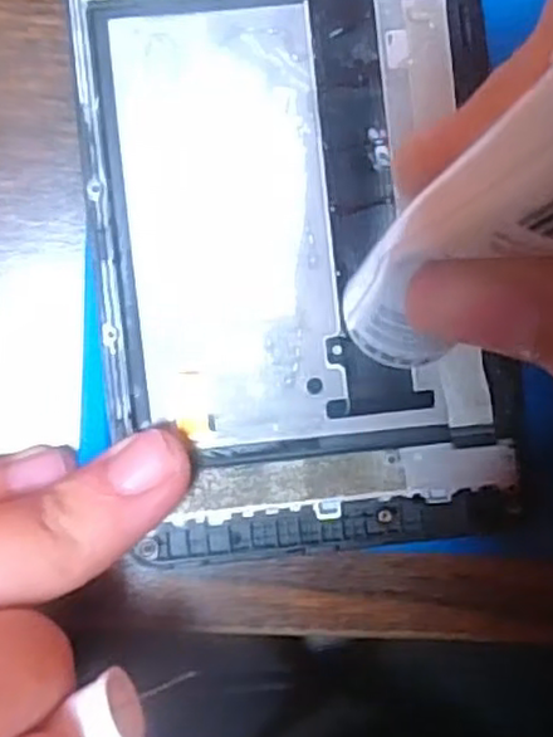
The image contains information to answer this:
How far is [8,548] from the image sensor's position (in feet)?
0.429

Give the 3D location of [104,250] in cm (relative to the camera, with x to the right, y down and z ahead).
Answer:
(-3.0, -2.1, 14.8)

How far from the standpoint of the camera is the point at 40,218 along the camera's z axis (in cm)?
15.6

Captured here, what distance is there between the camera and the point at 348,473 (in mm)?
152

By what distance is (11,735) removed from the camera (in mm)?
118

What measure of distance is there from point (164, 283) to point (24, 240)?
0.094 feet

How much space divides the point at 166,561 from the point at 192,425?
25mm

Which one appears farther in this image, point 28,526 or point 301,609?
point 301,609

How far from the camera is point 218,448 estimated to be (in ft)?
0.498

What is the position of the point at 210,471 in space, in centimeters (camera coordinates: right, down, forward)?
(-1.2, 1.8, 15.2)

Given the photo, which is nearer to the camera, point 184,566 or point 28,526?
point 28,526

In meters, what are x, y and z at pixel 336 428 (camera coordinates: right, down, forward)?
(0.011, 0.011, 0.152)

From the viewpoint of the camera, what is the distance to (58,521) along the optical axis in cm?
13.6

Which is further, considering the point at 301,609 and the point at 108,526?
the point at 301,609

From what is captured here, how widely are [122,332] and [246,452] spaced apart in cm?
3.1

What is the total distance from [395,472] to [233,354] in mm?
36

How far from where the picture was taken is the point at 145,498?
0.462 ft

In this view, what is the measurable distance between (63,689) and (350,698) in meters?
0.328

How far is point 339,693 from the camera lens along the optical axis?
430 millimetres

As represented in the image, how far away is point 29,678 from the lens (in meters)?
0.122

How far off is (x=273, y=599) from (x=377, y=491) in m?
0.029
